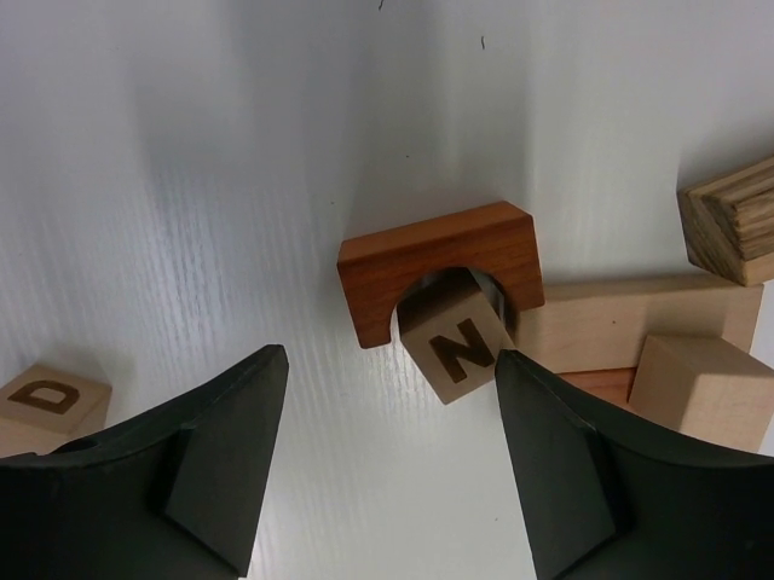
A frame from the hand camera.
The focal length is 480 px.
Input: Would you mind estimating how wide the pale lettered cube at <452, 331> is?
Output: 3.0 cm
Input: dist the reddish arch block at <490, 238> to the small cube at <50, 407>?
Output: 15.7 cm
